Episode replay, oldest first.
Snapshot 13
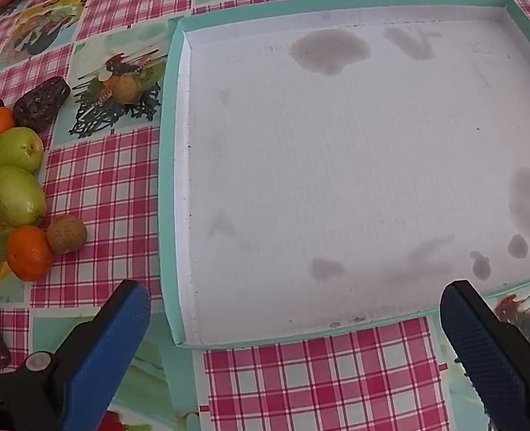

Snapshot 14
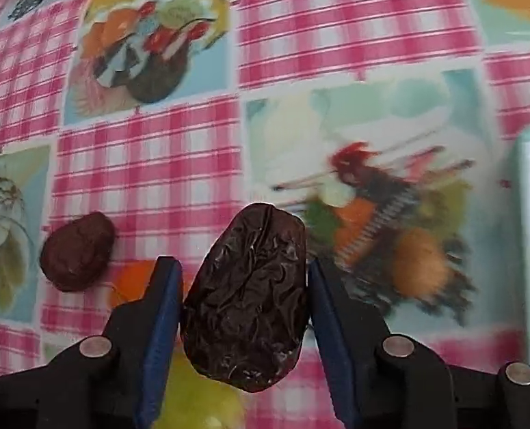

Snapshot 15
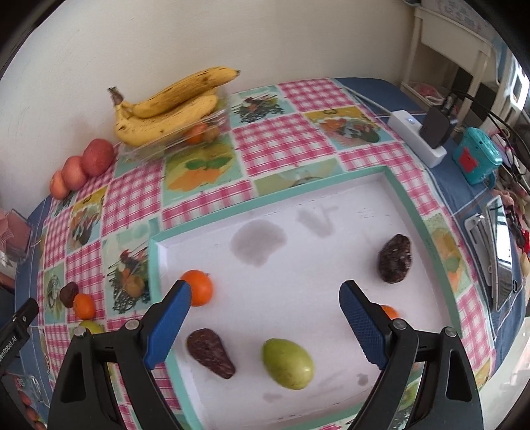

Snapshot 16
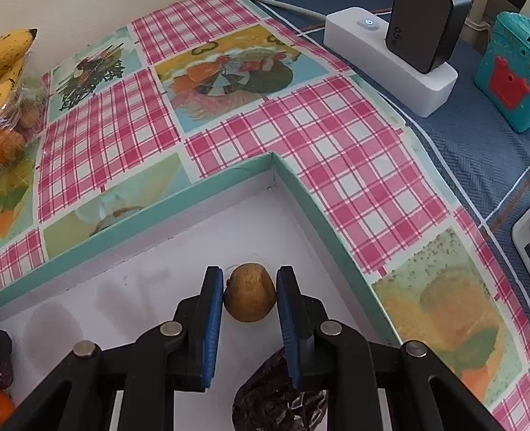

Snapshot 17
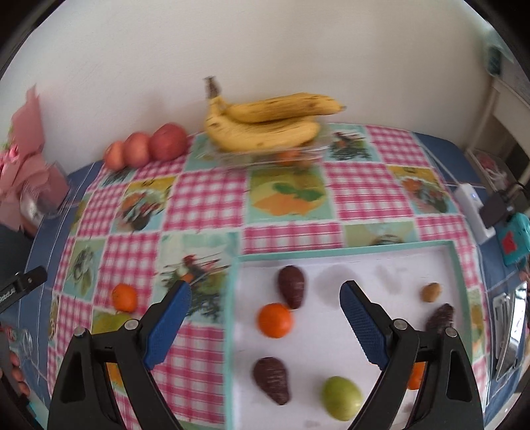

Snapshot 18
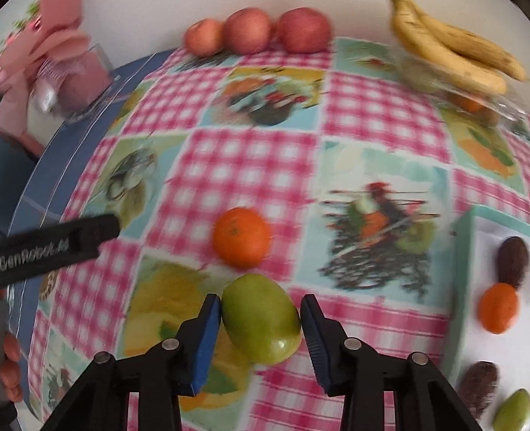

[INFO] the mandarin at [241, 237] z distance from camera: 135mm
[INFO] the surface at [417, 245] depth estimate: 141mm
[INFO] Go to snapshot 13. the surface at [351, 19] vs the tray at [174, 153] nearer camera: The tray at [174, 153]
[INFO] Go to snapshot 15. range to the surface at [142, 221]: 244mm
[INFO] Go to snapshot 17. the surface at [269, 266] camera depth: 229mm
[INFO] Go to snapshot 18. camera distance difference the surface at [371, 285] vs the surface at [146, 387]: 89mm
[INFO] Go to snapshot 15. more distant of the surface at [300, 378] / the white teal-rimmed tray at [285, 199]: The white teal-rimmed tray at [285, 199]
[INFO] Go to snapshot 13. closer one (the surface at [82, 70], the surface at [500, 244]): The surface at [500, 244]
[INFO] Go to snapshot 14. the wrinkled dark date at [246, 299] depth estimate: 113mm
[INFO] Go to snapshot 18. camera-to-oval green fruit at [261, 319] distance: 94mm
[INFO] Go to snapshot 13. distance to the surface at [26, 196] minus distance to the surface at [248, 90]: -41mm
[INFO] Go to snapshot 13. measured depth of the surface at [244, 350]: 190mm
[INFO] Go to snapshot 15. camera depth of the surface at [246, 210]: 215mm
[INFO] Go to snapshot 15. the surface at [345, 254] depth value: 200mm
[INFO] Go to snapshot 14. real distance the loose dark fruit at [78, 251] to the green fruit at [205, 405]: 96mm
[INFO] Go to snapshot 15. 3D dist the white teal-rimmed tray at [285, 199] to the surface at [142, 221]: 194mm
